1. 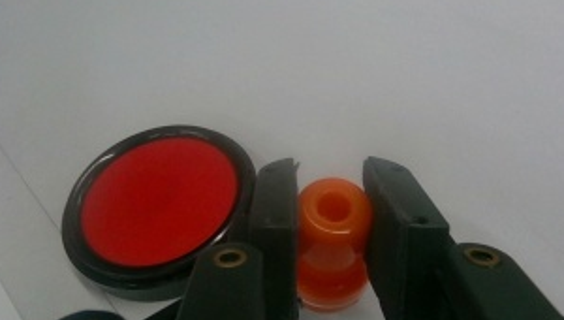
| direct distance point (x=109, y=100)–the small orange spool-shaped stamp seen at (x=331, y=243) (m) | 0.156 |
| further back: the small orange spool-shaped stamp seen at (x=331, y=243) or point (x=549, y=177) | point (x=549, y=177) |
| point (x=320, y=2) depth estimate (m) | 0.243 |
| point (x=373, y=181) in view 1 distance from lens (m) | 0.094 |
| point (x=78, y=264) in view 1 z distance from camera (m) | 0.131 |
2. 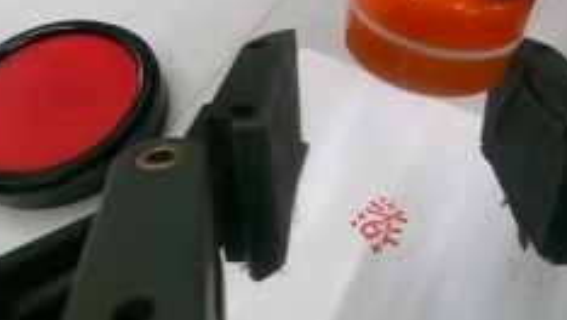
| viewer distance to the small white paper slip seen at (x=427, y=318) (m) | 0.139 |
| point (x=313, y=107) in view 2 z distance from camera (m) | 0.180 |
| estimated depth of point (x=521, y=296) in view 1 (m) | 0.058 |
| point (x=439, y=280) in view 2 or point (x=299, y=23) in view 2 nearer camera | point (x=439, y=280) in view 2 |
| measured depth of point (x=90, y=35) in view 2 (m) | 0.194 |
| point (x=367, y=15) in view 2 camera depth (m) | 0.076 |
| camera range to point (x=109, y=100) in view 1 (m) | 0.204 |
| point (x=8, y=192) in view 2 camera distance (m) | 0.165 |
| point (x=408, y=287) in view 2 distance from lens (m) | 0.144 |
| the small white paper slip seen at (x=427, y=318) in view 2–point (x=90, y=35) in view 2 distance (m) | 0.147 |
